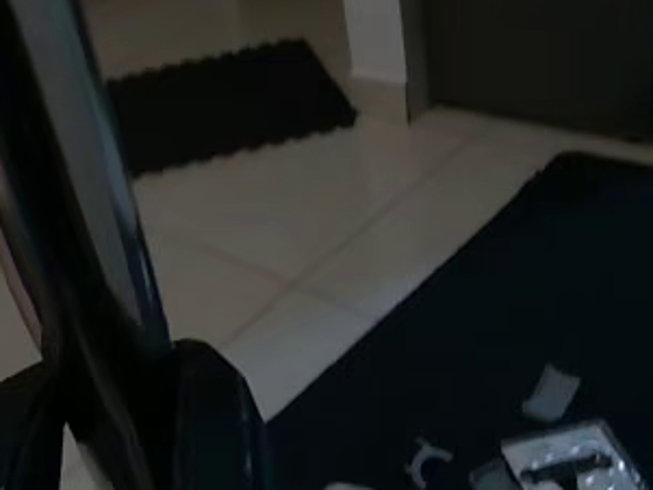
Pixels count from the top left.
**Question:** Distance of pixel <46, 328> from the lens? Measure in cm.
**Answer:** 9.1 cm.

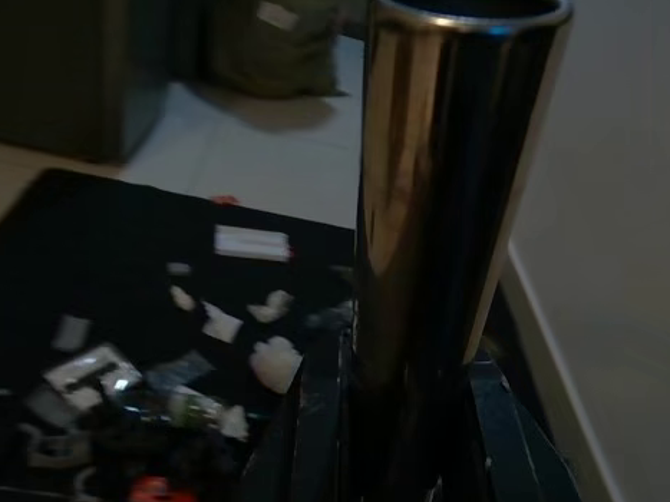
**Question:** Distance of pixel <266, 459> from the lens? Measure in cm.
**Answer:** 7.3 cm.

